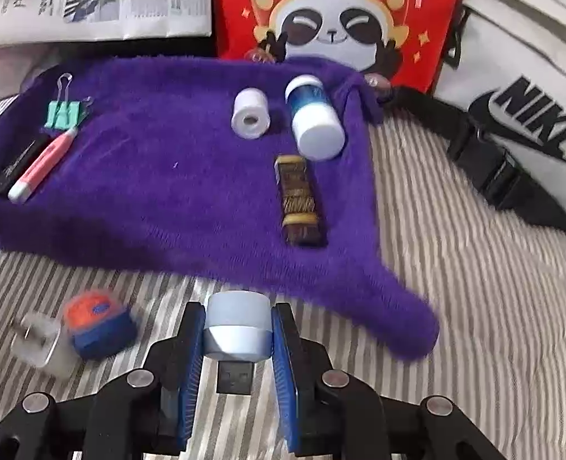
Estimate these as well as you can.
Prompt: As seen in the photo, which lies farther from the camera: the orange-and-blue ball at (98, 319) or pixel (416, 282)?
Response: Probably pixel (416, 282).

Prompt: What depth would a depth sensor at the camera report for pixel (96, 110)? No need to be exact.
Response: Roughly 290 millimetres from the viewpoint.

Prompt: Going by depth from the camera, is the white charger plug at (39, 341) the nearer one relative to the pale blue cylinder at (237, 329)? Yes or no?
Response: No.

Prompt: Does the striped bed at (481, 348) appear closer to the camera than the purple towel at (174, 192) in this picture? Yes or no?
Response: Yes.

